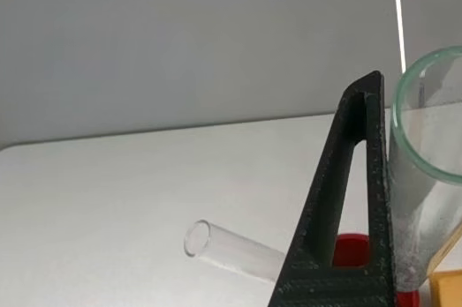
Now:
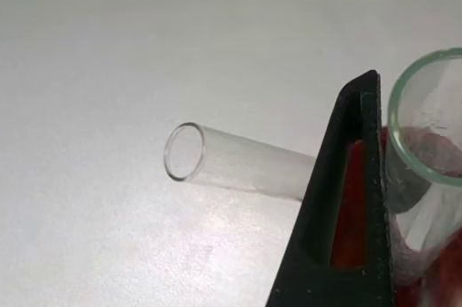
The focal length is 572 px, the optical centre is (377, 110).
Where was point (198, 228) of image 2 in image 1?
out of view
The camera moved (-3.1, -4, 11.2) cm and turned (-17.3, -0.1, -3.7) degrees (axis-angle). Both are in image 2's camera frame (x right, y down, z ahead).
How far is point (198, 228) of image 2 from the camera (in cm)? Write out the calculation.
Same point in image 1: out of view, so can't triangulate
Depth ≈ 33.2 cm
